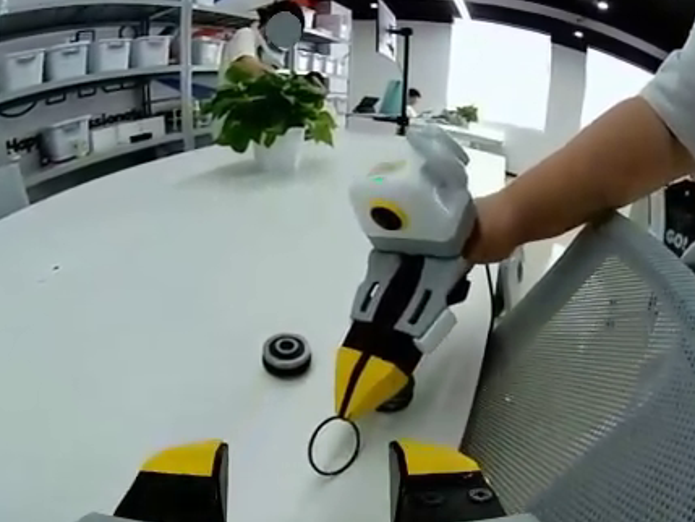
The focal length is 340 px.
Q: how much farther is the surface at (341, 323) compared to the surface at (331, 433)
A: The surface at (341, 323) sits 12 centimeters further back.
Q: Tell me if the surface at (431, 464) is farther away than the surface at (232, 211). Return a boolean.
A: False
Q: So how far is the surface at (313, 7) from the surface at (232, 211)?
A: Estimated: 471 centimeters.
